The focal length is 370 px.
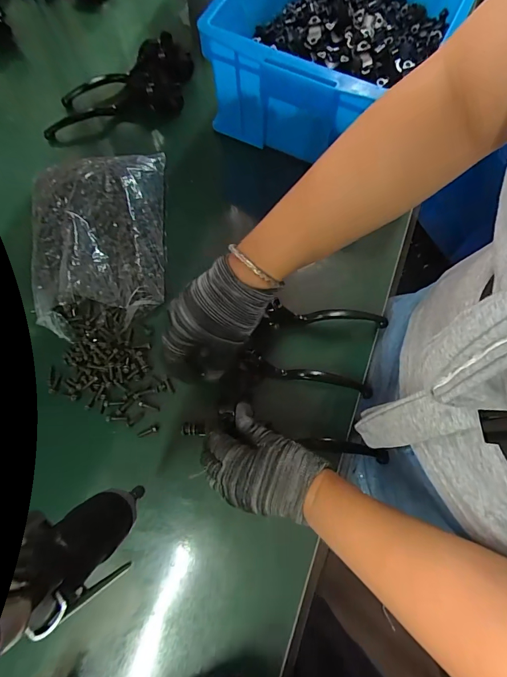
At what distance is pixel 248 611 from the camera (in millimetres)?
433

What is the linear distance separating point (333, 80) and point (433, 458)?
1.435 feet

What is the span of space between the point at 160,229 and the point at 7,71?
435mm

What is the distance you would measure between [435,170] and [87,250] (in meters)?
0.418

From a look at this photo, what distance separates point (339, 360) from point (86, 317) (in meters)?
0.355

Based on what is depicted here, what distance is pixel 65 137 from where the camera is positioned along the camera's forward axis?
23.69 inches

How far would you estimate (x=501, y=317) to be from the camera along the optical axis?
0.143 m

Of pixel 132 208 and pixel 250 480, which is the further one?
pixel 132 208

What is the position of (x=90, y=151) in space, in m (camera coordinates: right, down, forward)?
(-0.269, -0.308, 0.623)

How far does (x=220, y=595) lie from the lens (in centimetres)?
43.3

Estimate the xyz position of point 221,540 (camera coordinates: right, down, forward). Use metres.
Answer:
(-0.038, 0.243, 0.450)

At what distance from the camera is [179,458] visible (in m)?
0.481

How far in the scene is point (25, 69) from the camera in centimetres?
67.1

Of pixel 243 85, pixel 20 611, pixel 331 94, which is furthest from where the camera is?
pixel 243 85

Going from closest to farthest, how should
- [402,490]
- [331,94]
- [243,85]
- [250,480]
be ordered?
[250,480] < [402,490] < [331,94] < [243,85]

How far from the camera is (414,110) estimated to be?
0.286 metres

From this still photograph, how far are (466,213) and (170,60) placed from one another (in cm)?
56.0

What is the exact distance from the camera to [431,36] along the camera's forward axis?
0.617 metres

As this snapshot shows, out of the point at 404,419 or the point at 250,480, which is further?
the point at 250,480

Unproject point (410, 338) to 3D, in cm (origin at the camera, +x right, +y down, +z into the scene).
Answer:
(14.7, 0.0, 34.6)

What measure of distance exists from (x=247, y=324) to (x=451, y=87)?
0.243 metres

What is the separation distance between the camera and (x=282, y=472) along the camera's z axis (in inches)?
14.21

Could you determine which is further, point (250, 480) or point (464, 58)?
point (250, 480)
